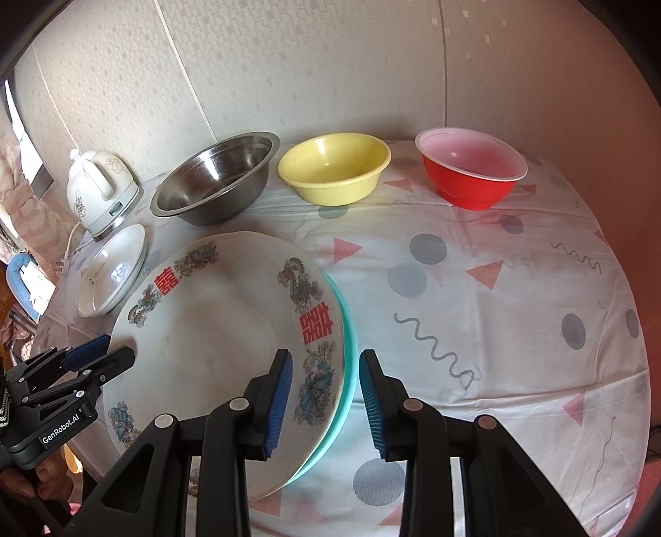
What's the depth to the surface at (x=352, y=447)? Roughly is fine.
13 centimeters
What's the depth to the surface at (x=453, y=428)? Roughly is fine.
7 centimeters
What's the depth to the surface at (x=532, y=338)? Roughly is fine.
14 centimeters
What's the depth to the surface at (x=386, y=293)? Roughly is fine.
18 centimeters
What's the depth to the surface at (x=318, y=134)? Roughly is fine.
36 centimeters
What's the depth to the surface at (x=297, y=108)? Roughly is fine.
32 centimeters
